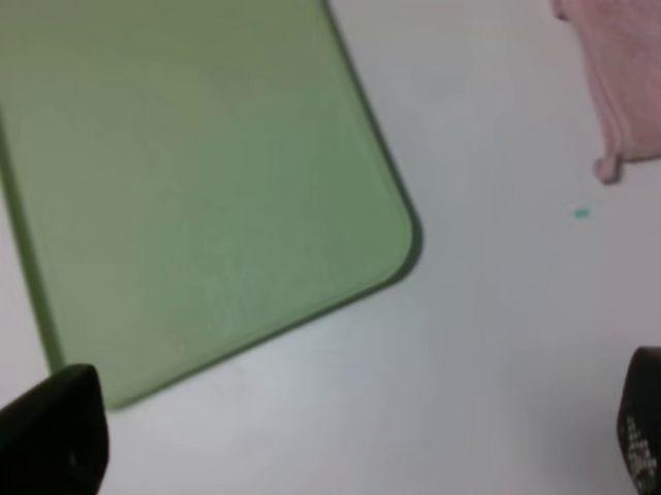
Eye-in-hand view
gripper-frame in-plane end effector move to the towel located at (618, 31) = right: 171 millimeters / up: 48 millimeters
